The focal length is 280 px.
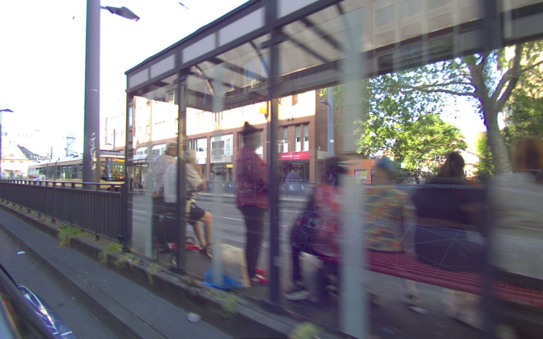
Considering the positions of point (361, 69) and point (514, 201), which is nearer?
point (514, 201)

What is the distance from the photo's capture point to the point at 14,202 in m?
10.0

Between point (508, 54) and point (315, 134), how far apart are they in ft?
79.1

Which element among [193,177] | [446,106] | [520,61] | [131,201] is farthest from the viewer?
[446,106]

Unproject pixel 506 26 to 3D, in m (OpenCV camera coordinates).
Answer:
(1.12, -0.65, 1.32)

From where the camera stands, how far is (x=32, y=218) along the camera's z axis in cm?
734

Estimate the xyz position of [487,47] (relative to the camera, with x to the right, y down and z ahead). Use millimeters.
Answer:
(1076, -573, 1377)

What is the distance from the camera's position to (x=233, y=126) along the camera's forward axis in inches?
108

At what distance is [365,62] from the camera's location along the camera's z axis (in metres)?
1.75

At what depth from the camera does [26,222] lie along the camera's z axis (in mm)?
7701

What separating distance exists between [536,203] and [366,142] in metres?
0.91

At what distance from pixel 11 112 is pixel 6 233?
451 inches

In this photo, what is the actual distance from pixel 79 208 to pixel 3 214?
23.5 ft

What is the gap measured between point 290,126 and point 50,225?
667cm

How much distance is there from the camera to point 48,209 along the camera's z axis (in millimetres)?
6854

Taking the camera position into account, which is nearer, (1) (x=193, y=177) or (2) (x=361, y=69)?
(2) (x=361, y=69)

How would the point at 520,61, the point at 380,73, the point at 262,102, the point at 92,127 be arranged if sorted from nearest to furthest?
the point at 520,61
the point at 380,73
the point at 262,102
the point at 92,127

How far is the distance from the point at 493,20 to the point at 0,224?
1089 centimetres

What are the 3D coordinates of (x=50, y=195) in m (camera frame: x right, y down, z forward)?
(-5.20, 0.63, 6.75)

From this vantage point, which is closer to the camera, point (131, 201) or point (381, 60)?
point (381, 60)

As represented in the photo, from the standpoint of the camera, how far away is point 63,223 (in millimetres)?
6524

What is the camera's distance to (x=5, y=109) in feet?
47.6

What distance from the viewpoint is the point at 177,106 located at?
308cm
